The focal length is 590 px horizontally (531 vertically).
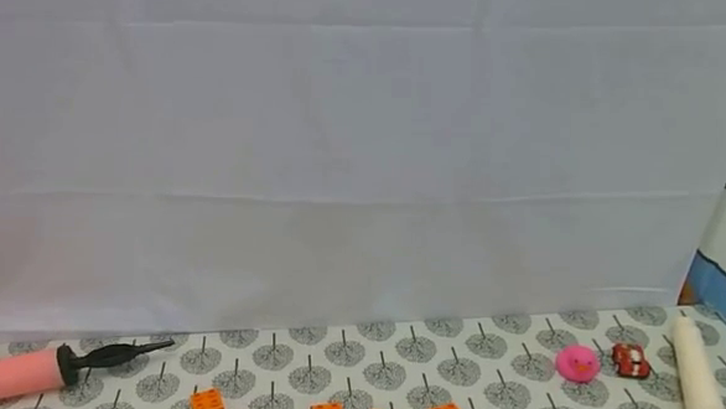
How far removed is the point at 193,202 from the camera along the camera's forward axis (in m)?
0.652

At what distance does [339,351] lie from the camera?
2.311ft

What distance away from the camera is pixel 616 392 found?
644 mm

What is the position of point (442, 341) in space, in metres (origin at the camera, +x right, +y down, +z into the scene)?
(0.100, 0.188, 0.722)

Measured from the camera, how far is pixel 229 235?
680 mm

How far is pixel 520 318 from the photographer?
76.4 cm

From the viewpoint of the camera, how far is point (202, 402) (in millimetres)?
609

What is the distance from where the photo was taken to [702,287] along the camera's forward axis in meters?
0.793

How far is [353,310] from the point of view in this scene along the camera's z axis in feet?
2.462

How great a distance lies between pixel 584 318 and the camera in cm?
76.6

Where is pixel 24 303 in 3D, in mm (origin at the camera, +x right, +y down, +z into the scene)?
(-411, 131, 687)
